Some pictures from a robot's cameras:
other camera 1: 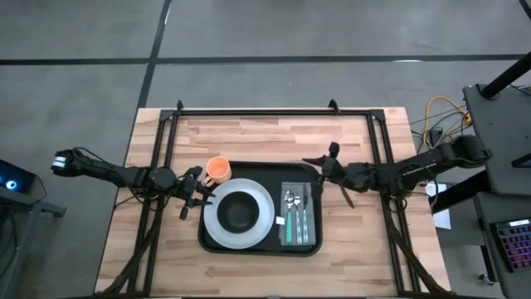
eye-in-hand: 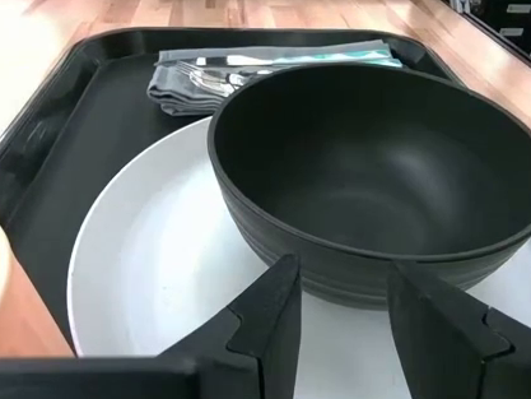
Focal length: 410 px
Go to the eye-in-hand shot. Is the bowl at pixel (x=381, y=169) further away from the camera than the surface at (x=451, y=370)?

Yes

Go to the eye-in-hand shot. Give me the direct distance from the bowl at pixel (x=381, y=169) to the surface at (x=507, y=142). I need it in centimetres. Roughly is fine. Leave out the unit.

7

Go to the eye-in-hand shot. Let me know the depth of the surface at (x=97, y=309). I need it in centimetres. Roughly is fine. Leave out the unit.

19

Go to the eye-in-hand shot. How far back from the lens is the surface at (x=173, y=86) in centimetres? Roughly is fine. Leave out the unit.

36

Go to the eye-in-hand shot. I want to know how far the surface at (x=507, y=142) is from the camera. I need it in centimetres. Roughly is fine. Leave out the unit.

19

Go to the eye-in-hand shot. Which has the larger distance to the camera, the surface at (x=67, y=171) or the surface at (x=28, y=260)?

surface at (x=67, y=171)

